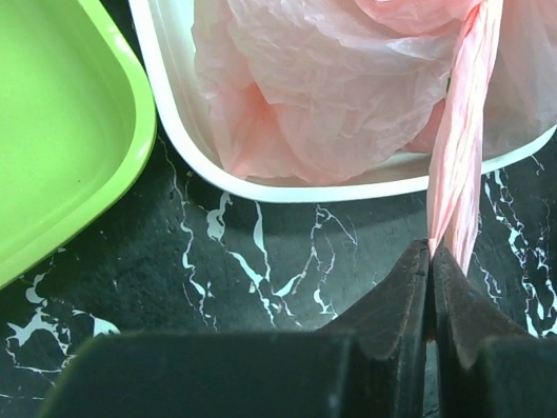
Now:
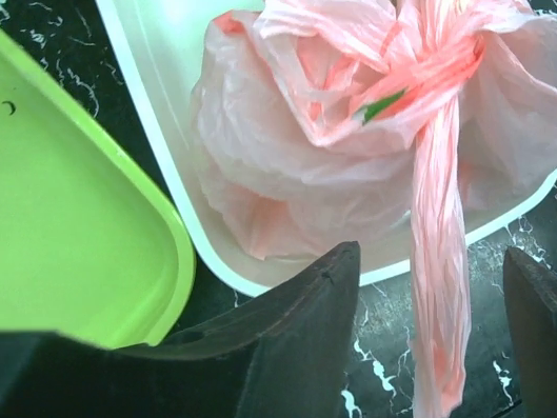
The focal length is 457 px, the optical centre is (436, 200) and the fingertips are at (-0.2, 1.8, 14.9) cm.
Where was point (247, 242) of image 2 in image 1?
[229, 153]
